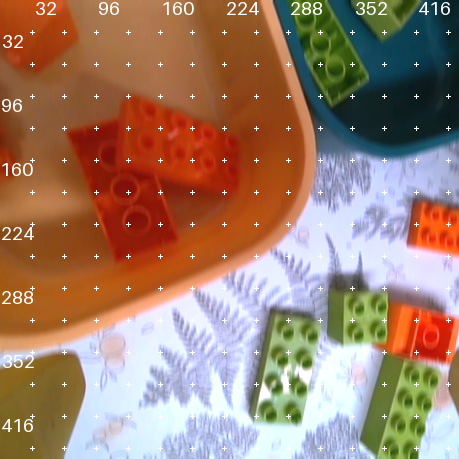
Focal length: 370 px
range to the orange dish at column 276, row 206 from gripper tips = 8.8 cm
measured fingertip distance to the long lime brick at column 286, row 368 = 13.5 cm
